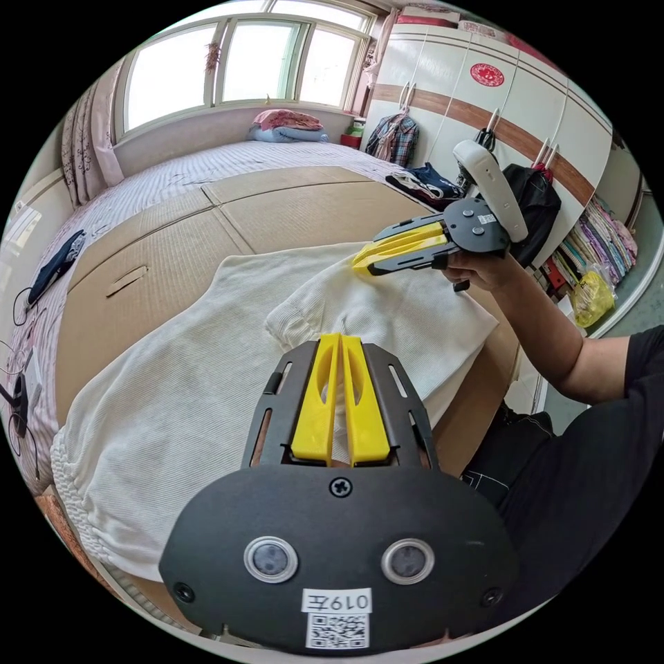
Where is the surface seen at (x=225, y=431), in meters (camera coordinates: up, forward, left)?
(-0.121, 0.208, 0.139)

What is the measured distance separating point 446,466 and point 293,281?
0.42m

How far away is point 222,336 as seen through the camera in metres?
0.27

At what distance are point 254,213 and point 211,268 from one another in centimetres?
25.8

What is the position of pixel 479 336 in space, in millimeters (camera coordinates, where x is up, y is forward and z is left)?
(1, 336, -296)

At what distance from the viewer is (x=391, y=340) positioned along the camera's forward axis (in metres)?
0.33

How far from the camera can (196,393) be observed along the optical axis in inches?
8.71

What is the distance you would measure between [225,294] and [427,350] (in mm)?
368

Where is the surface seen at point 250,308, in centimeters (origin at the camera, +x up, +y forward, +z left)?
(4.6, 30.0, 13.7)

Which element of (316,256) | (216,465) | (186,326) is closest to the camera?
(216,465)

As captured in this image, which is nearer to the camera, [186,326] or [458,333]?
[186,326]

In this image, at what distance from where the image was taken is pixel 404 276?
407 mm

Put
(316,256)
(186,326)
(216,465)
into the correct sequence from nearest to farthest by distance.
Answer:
(216,465)
(186,326)
(316,256)

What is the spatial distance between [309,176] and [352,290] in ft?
2.55

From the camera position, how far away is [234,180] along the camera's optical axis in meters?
0.63

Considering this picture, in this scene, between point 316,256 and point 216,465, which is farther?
point 316,256

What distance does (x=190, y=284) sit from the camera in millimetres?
322

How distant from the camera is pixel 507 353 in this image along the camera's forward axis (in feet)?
1.31

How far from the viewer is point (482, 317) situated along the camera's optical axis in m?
0.36

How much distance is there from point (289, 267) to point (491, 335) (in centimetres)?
51.4

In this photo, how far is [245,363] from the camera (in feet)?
0.85

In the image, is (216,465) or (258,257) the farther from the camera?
(258,257)

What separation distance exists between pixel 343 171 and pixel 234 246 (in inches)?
36.34
